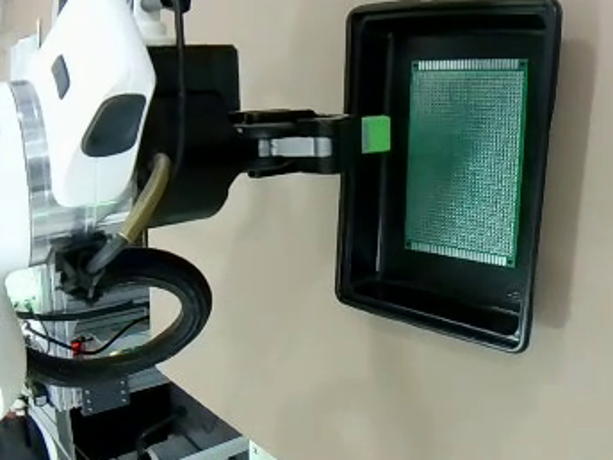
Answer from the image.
Prompt: Is pixel <325, 197> farther from the camera than pixel <147, 195>, or is it the other way around? Answer in a sentence.
Response: Between pixel <325, 197> and pixel <147, 195>, the one lying at greater depth is pixel <325, 197>.

Prompt: Which of pixel <102, 405> and pixel <610, 25> is at the greater distance from the camera? Answer in a sentence.
Response: Of pixel <102, 405> and pixel <610, 25>, the one with the larger depth is pixel <102, 405>.

Prompt: For the log: distance between pixel <147, 195> and pixel <610, 25> in mm? Answer in a sentence.
Response: The distance of pixel <147, 195> from pixel <610, 25> is about 240 millimeters.

